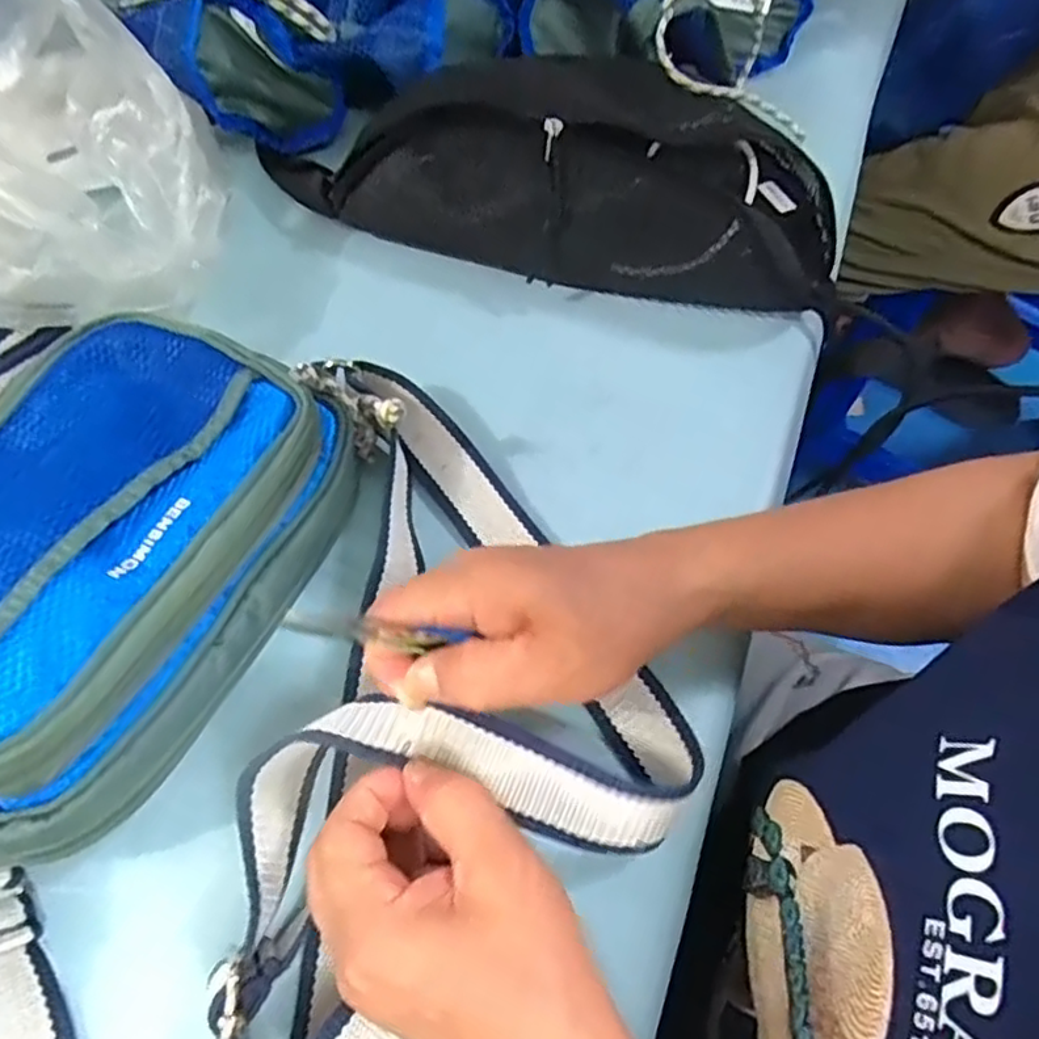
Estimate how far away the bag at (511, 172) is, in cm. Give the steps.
Edges: (259, 150), (835, 234)
Actual size ≈ 32.7 cm
Apparent size = √((835 − 259)² + (234 − 150)²) = 582 px
Focal length ≈ 780 px
Depth = focal length × actual size ÷ apparent size = 780 × 32.7 ÷ 582 = 43.8 cm
